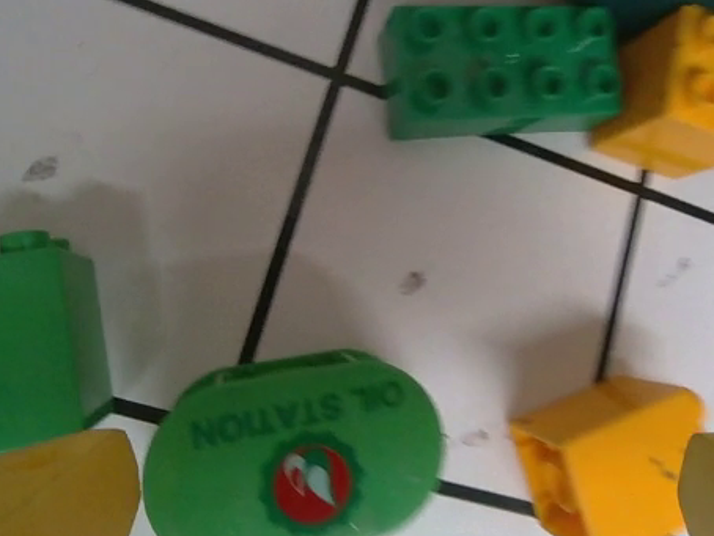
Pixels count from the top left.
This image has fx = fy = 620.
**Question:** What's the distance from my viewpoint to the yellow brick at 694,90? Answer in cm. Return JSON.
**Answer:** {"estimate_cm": 14.7}

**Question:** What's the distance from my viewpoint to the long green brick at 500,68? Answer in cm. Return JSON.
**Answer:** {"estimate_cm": 15.6}

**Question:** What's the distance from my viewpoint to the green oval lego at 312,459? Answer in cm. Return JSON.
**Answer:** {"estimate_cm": 13.2}

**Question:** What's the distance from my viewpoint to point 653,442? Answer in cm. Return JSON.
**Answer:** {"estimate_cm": 14.9}

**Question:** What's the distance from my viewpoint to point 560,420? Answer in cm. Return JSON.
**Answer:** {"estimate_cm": 16.2}

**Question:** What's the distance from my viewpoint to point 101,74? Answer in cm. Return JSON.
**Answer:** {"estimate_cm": 16.2}

